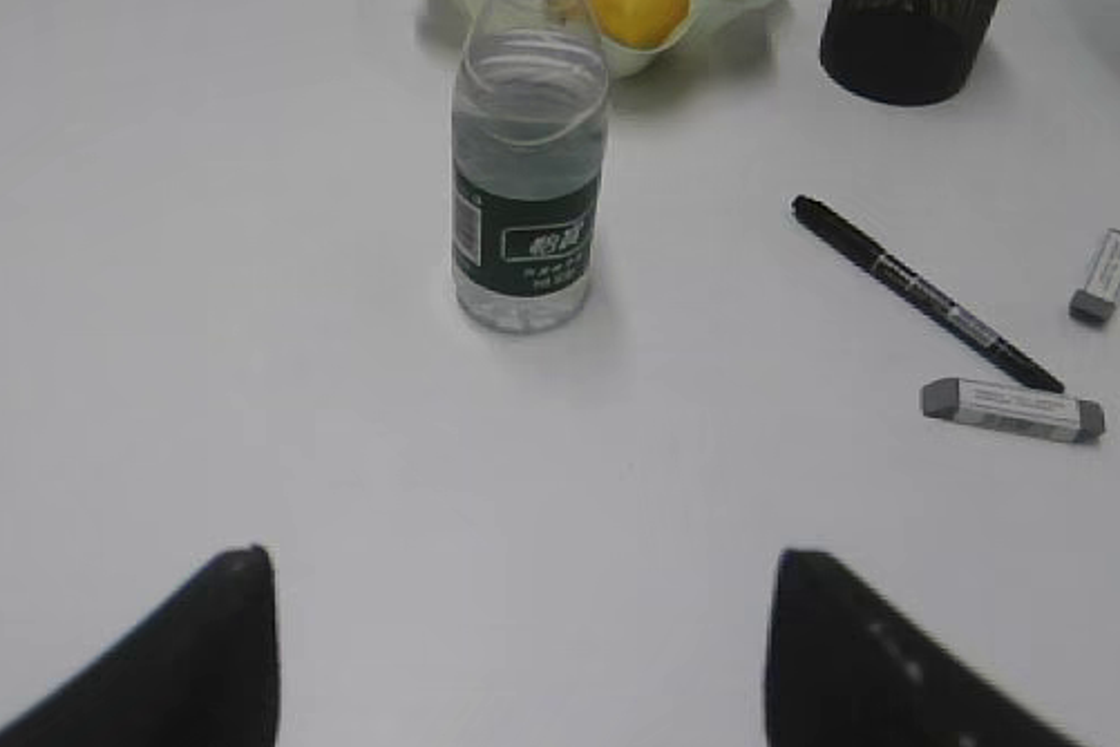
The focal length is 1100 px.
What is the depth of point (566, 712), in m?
0.36
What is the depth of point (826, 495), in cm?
41.4
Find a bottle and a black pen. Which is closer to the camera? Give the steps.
Bottle: at (530, 88), depth ≈ 37.6 cm
Black pen: at (843, 238), depth ≈ 49.5 cm
Comparison: 37.6 < 49.5
Closer to the camera: bottle
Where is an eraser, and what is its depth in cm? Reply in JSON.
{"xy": [1047, 417], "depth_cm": 42.8}
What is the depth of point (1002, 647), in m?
0.38
